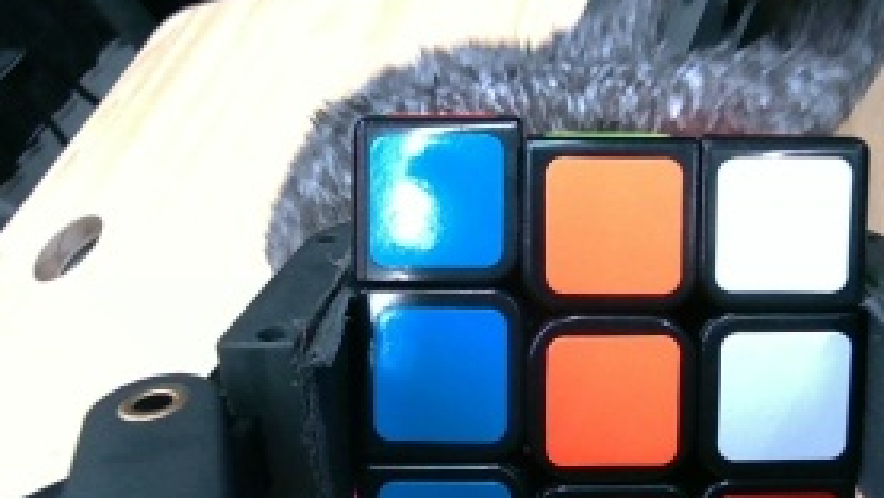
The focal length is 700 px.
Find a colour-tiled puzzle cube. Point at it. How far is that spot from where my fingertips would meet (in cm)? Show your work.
Where the fingertips would meet: pixel (604, 296), depth: about 11.2 cm
Colour-tiled puzzle cube: pixel (611, 324), depth: about 8.3 cm
Ahead = object depth - fingertip depth = 8.3 - 11.2 = -2.9 cm
Right of the fingertips: about -0.2 cm
Down from the fingertips: about 0.3 cm
Straight-line distance = sqrt(ahead^2 + right^2 + down^2) = sqrt((-2.9)^2 + (-0.2)^2 + 0.3^2) = 2.9 cm
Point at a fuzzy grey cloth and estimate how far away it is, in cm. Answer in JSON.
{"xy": [595, 81], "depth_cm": 12.9}
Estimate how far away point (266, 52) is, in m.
0.475
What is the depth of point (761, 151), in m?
0.081
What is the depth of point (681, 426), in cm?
8.3
